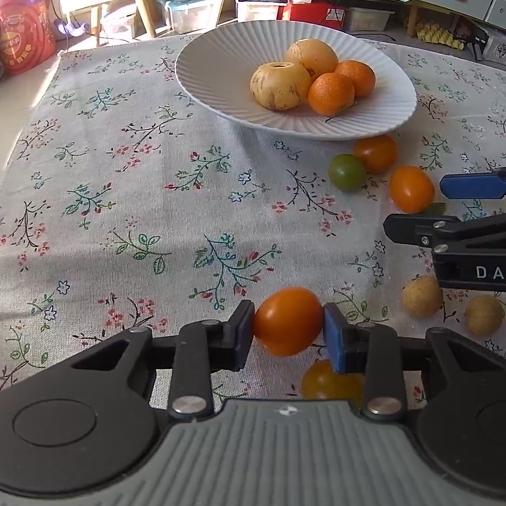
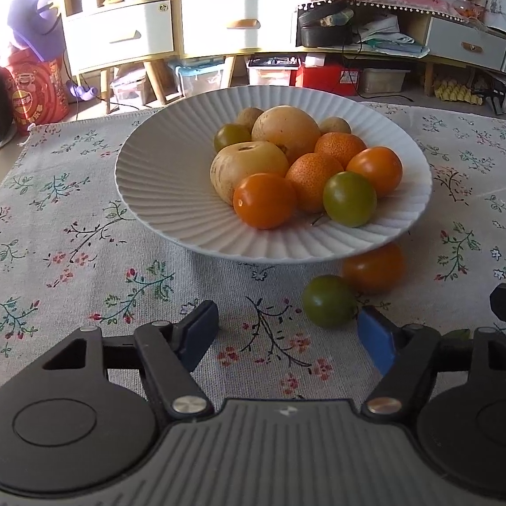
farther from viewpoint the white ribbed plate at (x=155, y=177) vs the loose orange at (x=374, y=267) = white ribbed plate
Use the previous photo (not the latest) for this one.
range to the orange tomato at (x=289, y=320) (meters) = 0.14
